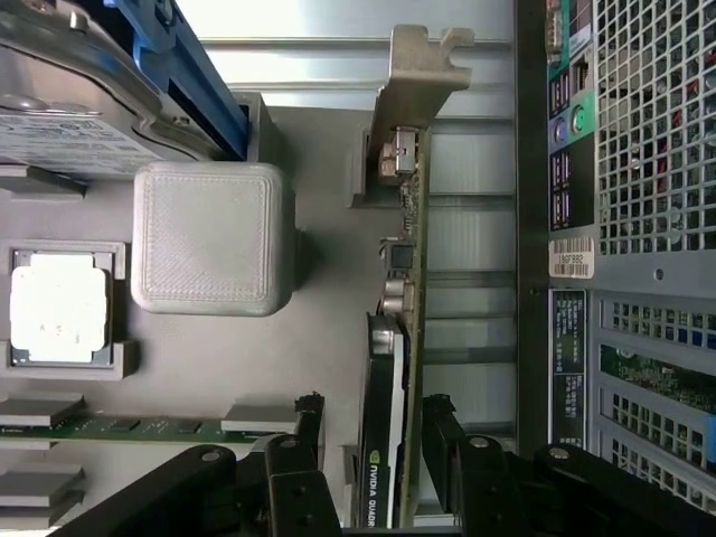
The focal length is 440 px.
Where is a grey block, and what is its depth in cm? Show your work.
Location: (214, 235)
Endpoints: (132, 239), (294, 239)
Size in pixels = 294 - 132 = 162 px
True size ≈ 2.9 cm
Distance = focal length · true size / size in pixels = 440 · 2.9 / 162 = 7.9 cm
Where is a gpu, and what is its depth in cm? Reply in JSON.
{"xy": [384, 359], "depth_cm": 14.7}
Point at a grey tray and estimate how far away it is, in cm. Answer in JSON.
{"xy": [319, 323], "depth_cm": 22.2}
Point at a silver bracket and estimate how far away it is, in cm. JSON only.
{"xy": [418, 68], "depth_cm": 10.1}
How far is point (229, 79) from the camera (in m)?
0.223
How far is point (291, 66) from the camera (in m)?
0.224
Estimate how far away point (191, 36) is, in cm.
11.2
